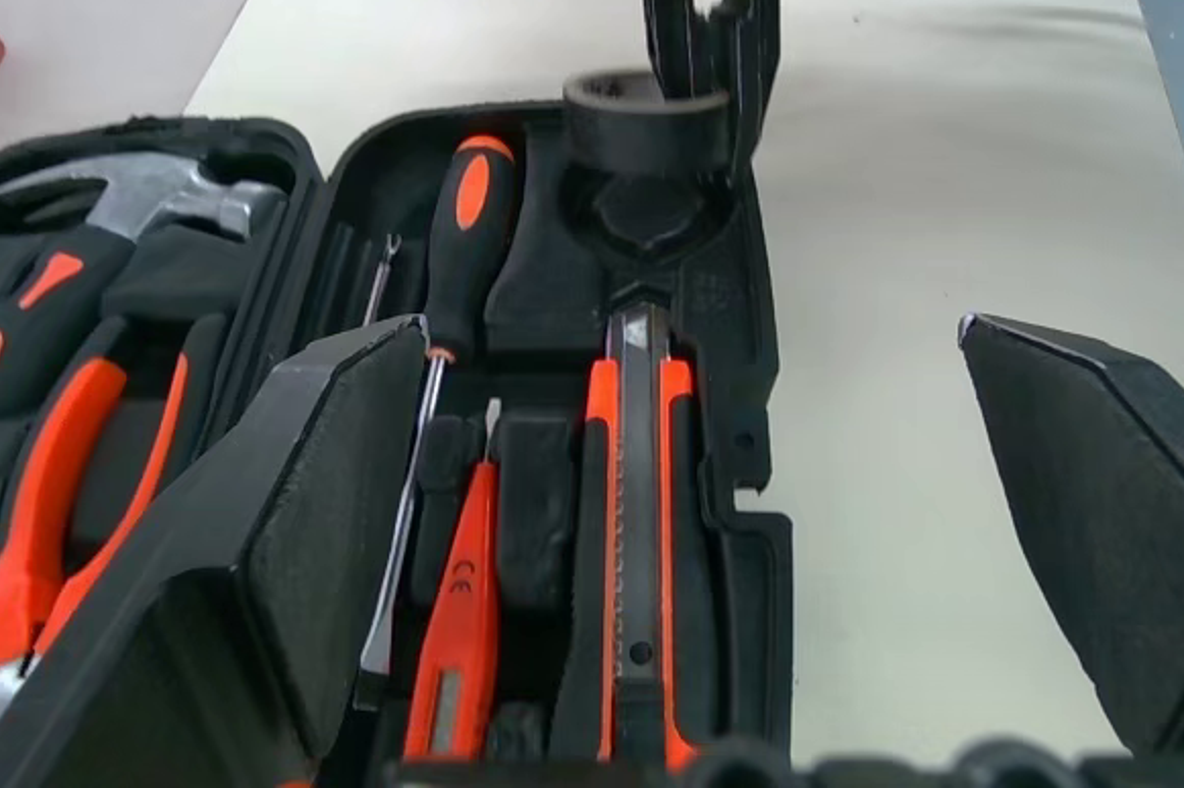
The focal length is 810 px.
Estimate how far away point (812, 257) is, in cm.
25.8
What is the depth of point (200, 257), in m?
0.256
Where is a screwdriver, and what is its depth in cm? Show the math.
Location: (475, 202)
Endpoints: (364, 708), (490, 137)
Span in the image = √((490 - 364)² + (708 - 137)²) = 585 px
Physical span ≈ 17.3 cm
Distance = focal length · physical span / span in the image = 810 · 17.3 / 585 = 24.0 cm
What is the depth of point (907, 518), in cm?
21.0
